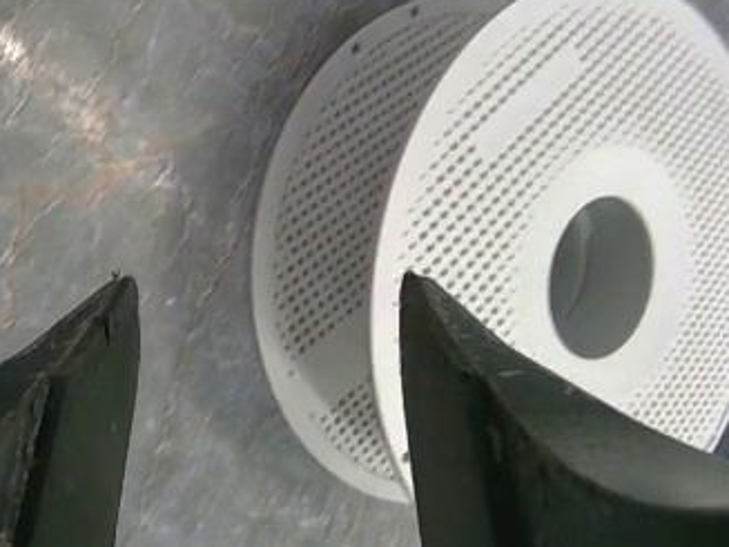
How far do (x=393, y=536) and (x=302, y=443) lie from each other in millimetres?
63

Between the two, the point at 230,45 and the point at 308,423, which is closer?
the point at 230,45

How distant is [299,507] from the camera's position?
320mm

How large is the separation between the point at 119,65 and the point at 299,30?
6.6 centimetres

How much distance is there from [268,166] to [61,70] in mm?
76

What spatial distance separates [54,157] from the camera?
24.4 centimetres

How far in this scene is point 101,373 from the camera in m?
0.117

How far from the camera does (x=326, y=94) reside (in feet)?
0.972

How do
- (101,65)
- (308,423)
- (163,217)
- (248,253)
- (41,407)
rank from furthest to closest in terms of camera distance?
1. (308,423)
2. (248,253)
3. (163,217)
4. (101,65)
5. (41,407)

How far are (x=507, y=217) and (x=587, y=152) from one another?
40mm

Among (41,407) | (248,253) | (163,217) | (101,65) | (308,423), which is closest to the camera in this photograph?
(41,407)

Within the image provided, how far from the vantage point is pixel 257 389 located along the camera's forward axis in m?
0.301

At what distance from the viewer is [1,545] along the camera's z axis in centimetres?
7.9

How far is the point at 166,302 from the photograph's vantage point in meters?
0.274

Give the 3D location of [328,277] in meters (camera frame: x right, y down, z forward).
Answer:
(-0.013, 0.001, 0.309)

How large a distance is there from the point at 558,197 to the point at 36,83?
0.161m

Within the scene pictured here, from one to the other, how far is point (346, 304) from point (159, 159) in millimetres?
85

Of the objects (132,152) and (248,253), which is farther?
(248,253)

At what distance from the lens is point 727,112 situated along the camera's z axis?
32.8 centimetres

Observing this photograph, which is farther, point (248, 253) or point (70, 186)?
point (248, 253)

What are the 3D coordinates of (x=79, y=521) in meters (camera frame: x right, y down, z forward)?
(-0.035, 0.030, 0.107)

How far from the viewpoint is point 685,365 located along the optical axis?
1.095ft

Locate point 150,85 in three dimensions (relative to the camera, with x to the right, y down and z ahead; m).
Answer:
(-0.065, -0.057, 0.258)
